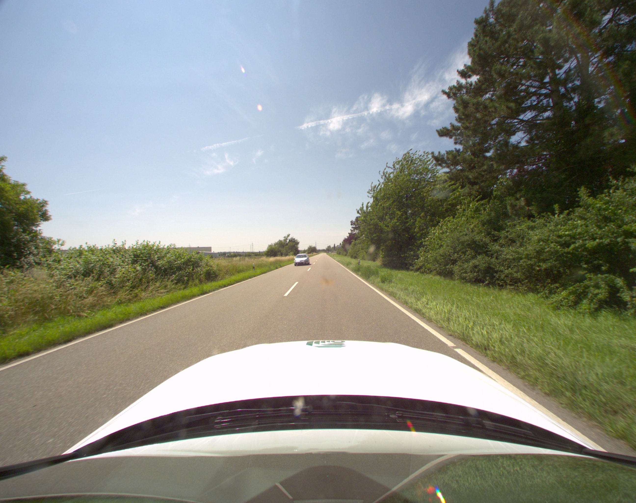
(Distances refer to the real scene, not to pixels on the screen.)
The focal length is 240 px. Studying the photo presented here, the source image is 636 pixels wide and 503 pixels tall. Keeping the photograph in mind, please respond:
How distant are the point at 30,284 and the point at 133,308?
9.49 feet

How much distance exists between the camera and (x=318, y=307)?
674 centimetres

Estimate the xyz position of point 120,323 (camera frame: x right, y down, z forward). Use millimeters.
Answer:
(-5067, 1823, 5983)

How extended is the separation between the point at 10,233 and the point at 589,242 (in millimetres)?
19064

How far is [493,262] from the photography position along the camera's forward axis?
9.47 meters

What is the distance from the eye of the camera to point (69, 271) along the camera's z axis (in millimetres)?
8500

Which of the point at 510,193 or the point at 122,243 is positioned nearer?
the point at 510,193

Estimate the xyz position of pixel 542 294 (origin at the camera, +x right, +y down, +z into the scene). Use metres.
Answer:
(6.44, 1.29, 6.96)

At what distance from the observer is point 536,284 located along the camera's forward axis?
775cm

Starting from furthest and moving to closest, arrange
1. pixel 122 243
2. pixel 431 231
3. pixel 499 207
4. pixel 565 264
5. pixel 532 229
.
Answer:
pixel 431 231 → pixel 122 243 → pixel 499 207 → pixel 532 229 → pixel 565 264

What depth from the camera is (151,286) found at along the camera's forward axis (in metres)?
9.62

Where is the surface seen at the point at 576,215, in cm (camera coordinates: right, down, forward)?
(752, -102, 704)

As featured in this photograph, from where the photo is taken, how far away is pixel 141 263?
34.2 ft

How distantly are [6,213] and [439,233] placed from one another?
20318 millimetres

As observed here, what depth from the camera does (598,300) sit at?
5602 mm

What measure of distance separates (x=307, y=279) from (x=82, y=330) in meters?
9.71

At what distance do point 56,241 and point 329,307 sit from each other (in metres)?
14.3

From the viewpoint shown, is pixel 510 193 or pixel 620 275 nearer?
pixel 620 275

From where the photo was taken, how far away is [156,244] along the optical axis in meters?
13.0

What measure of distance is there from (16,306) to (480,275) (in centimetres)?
1511

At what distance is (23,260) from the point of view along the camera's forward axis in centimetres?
900

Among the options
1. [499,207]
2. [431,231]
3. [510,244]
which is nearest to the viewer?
[510,244]

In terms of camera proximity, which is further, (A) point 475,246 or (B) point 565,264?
(A) point 475,246
